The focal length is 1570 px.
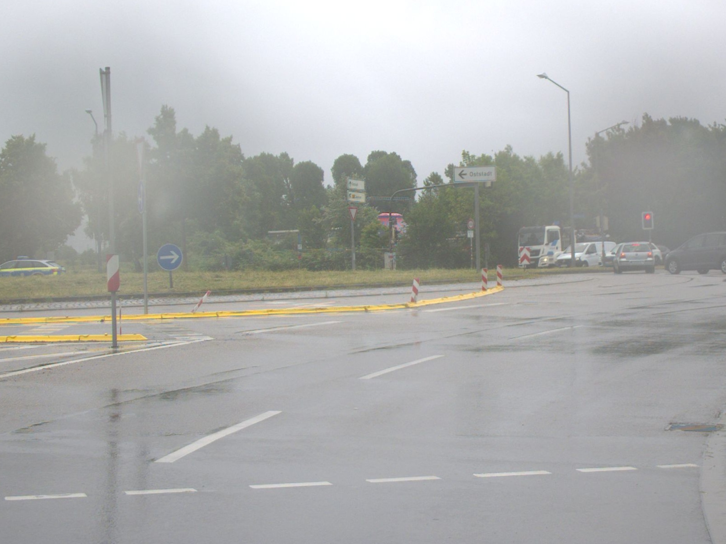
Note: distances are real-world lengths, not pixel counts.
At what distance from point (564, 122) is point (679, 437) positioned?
33.7 meters

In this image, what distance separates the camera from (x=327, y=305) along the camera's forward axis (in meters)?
31.2

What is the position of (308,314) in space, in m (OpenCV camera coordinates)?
(-0.98, 0.76, 28.24)

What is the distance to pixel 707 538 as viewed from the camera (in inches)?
317

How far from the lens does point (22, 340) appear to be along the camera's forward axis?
71.9ft

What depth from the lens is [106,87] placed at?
2076 centimetres

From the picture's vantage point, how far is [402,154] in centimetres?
4561

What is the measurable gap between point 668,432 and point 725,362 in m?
5.53

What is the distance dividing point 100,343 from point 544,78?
2601cm

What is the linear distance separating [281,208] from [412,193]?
10.8 meters

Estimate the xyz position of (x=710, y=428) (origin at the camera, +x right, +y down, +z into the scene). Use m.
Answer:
(2.77, 1.24, 12.46)

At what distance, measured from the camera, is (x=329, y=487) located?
9501mm

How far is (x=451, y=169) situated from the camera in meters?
45.7

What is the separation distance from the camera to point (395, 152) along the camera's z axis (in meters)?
45.9

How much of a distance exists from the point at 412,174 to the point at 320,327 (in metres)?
21.9

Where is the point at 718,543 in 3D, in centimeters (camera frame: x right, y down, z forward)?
(180, 137, 795)

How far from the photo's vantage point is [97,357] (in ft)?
62.4

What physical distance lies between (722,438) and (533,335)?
33539 mm
